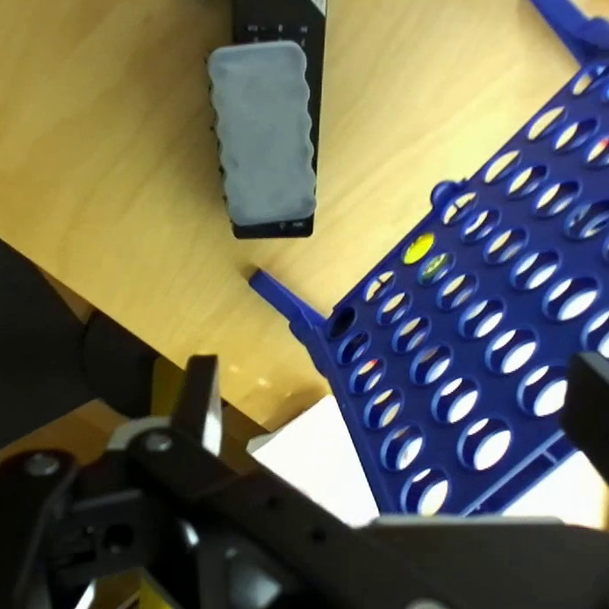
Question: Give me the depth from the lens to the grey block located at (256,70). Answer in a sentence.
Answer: The grey block located at (256,70) is at a depth of 36.3 centimeters.

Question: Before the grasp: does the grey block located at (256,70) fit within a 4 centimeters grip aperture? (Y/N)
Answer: N

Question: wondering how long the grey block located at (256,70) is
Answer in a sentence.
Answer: The real-world length of the grey block located at (256,70) comes to approximately 10.5 centimeters.

